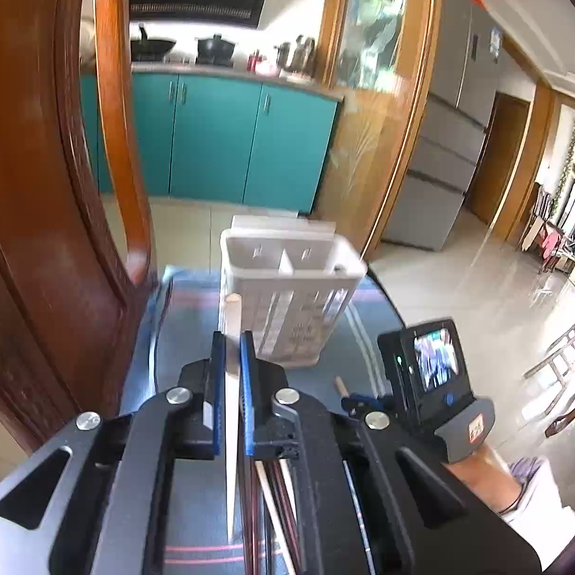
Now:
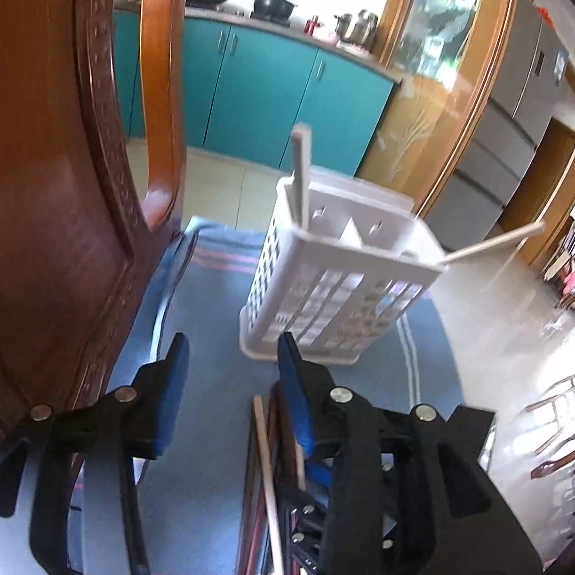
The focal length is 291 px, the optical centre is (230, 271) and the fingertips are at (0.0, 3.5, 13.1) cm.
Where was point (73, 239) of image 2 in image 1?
[78, 298]
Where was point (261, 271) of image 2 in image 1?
[222, 303]
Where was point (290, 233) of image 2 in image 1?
[231, 274]
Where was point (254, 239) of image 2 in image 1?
[218, 277]
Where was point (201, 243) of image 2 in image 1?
[176, 288]
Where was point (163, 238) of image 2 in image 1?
[145, 290]
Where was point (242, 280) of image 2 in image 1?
[213, 311]
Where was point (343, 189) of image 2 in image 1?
[275, 229]
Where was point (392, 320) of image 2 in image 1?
[334, 322]
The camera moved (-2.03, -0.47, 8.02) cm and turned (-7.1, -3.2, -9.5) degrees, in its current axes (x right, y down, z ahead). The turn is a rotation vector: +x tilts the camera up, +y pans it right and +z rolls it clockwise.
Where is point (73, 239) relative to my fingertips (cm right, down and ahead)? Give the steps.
Same point in image 1: (78, 298)
Lens distortion: too large to triangulate
Estimated depth ≈ 12.5 cm
Right of the camera ≈ -7.6 cm
Down from the camera ≈ -1.5 cm
Offset = (right, down, depth) − fingertips = (-7.6, -1.5, 12.5) − (0.0, 3.5, 13.1) = (-7.6, -5.0, -0.6) cm
Between the fingers? no
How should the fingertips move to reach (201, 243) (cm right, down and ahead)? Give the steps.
Same point in image 1: (176, 288)
Lens distortion: small
Without the rotation = (176, 288) rotated by (7.1, 3.2, 9.5) degrees = (193, 244)
Parallax in x = 193 − 201 = -8 px, too small to triangulate
Estimated depth ≈ 34.8 cm
Right of the camera = (x − centre x) × depth ÷ focal length = (201 − 230) × 34.8 ÷ 291 = -3.5 cm
Down from the camera = (y − centre y) × depth ÷ focal length = (243 − 271) × 34.8 ÷ 291 = -3.3 cm
Offset = (right, down, depth) − fingertips = (-3.5, -3.3, 34.8) − (0.0, 3.5, 13.1) = (-3.5, -6.8, 21.7) cm
Between the fingers? no
